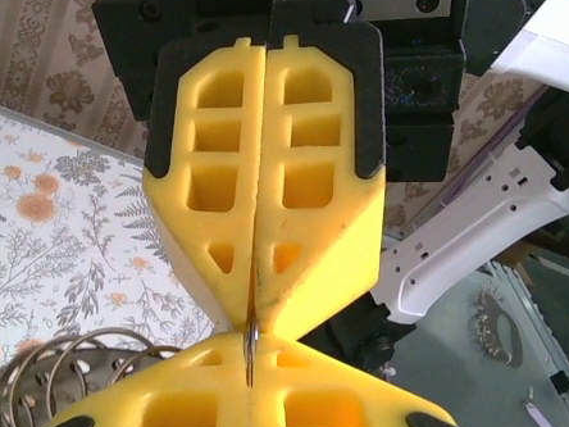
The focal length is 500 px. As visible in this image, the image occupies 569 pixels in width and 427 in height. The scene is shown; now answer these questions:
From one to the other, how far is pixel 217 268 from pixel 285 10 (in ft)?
0.210

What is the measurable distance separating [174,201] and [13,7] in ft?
2.075

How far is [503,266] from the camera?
1.061m

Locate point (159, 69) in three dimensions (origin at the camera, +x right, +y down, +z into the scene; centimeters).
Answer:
(-3.0, -3.4, 11.4)

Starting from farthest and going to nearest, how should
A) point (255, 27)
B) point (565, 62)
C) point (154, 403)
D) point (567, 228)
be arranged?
point (567, 228)
point (565, 62)
point (255, 27)
point (154, 403)

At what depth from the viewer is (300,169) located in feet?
0.332

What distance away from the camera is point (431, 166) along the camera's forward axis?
0.526 feet

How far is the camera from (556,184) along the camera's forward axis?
0.420 metres

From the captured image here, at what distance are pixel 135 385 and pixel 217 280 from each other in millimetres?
26

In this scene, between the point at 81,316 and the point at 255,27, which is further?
the point at 81,316

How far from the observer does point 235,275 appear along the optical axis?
93mm

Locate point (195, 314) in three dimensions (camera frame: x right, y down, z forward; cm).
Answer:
(-10.0, 11.3, 56.2)

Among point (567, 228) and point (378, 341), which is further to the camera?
point (567, 228)

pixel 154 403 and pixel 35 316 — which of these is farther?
pixel 35 316

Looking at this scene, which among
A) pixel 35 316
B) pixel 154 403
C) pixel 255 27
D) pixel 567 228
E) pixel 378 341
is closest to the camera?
pixel 154 403

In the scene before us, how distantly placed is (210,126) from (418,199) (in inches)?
31.79

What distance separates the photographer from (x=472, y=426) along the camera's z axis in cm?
68.2

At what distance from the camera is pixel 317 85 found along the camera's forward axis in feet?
0.365

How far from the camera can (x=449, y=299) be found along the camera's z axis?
86.2 centimetres

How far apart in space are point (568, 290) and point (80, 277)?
276.5 cm

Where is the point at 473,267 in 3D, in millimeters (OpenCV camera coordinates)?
(174, 49, 482)

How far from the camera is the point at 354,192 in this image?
97mm

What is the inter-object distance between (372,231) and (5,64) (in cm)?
69.3
